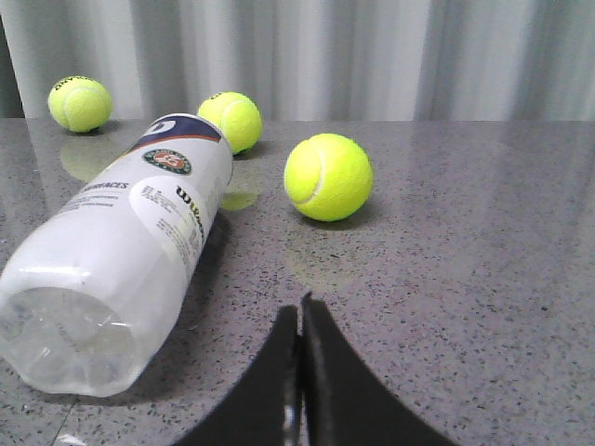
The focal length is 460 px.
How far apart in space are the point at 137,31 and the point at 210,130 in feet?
1.077

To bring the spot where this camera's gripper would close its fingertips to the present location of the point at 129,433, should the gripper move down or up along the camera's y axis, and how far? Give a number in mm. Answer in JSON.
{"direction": "down", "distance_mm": 57}

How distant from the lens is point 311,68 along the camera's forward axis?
61.1cm

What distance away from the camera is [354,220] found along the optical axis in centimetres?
35.5

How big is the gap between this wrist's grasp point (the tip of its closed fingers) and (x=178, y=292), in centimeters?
10.5

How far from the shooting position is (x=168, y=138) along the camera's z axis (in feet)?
0.966

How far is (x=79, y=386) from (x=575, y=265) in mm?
299

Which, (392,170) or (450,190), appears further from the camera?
(392,170)

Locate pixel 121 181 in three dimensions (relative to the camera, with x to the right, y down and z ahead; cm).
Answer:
(-8.6, -1.5, 22.9)

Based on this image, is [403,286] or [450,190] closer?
[403,286]

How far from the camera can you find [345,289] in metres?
0.273

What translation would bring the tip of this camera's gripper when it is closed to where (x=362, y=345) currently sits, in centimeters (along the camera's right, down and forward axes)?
(3.1, 3.5, 11.4)

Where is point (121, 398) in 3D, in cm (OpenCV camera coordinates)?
(-7.5, 8.1, 20.1)

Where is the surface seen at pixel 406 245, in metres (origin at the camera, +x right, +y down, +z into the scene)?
(0.079, 0.024, 0.321)

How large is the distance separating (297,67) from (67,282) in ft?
1.653

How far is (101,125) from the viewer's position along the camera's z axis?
58.1 cm

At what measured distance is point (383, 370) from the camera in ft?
0.707

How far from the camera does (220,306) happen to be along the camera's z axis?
0.843ft

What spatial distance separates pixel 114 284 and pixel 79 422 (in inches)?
2.51

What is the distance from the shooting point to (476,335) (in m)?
0.239

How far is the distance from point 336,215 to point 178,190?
13.0cm

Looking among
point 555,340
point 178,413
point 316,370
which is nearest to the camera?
point 316,370

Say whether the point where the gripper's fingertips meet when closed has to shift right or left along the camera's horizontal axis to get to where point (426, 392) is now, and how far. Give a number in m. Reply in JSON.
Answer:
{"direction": "right", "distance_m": 0.055}

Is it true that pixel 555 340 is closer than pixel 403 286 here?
Yes

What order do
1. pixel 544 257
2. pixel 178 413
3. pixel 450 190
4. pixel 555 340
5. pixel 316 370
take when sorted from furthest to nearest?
pixel 450 190, pixel 544 257, pixel 555 340, pixel 178 413, pixel 316 370

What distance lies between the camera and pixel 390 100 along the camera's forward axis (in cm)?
63.5

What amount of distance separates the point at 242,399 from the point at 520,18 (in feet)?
2.152
